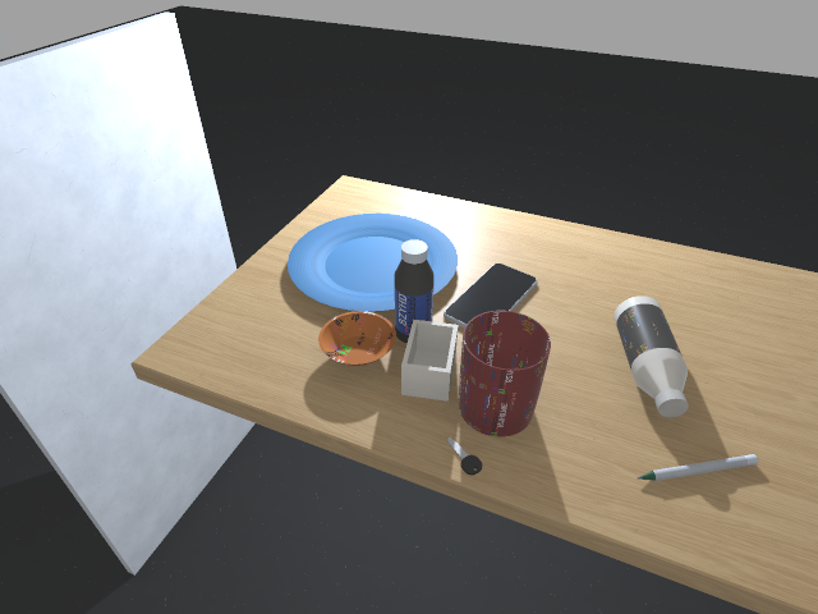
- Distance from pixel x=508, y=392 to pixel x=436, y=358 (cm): 14.5 centimeters
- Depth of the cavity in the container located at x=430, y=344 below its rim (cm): 4.1 centimeters
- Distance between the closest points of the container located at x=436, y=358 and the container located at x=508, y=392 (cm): 1.0 centimeters
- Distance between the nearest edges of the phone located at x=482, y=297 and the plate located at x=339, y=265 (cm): 2.4 centimeters
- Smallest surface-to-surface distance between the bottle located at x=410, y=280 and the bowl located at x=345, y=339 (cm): 0.8 centimeters
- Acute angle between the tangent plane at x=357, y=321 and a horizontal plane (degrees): 49 degrees
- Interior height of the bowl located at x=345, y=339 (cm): 2.2 centimeters
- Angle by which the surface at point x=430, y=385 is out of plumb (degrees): 0 degrees
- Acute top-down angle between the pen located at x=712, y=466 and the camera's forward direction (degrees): 80 degrees
